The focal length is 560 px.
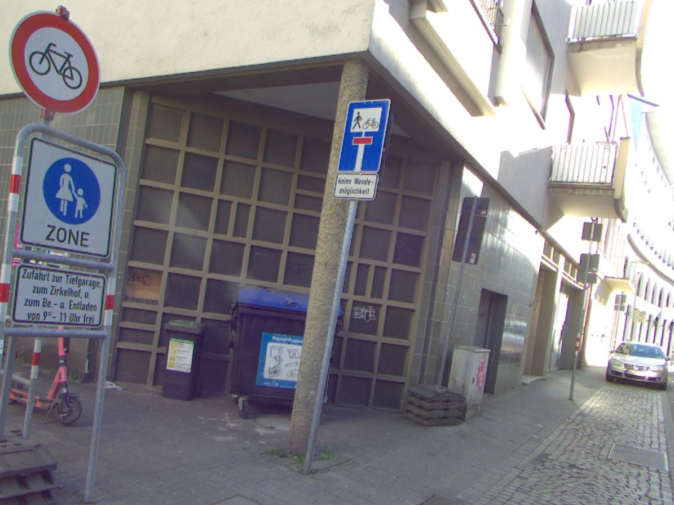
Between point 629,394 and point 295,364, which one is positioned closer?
point 295,364

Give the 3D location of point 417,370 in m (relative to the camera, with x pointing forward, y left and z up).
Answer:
(7.84, -1.13, -1.60)

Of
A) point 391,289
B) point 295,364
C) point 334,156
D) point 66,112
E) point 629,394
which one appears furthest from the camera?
point 629,394

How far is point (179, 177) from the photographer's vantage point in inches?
279

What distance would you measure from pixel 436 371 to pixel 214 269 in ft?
11.1

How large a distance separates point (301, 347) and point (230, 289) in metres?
1.51

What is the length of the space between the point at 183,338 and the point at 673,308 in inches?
2412

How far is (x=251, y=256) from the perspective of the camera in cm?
732

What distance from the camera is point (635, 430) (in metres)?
9.53

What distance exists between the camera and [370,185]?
4831 millimetres

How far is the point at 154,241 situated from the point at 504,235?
6253mm

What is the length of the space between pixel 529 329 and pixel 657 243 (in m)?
44.8

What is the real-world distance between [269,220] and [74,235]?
4.25 m

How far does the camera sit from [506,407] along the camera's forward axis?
9899 millimetres

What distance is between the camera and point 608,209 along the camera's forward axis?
13.6 meters

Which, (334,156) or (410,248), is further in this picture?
(410,248)

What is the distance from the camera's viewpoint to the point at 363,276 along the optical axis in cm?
763

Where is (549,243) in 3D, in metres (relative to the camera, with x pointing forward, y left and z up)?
(14.53, -5.39, 0.19)

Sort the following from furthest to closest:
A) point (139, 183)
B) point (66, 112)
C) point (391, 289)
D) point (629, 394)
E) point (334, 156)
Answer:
point (629, 394), point (391, 289), point (139, 183), point (334, 156), point (66, 112)

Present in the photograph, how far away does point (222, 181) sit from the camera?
23.9ft

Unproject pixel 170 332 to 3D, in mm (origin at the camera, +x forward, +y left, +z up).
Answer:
(6606, 2025, -928)

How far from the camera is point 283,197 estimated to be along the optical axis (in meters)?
7.45

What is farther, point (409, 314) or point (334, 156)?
point (409, 314)
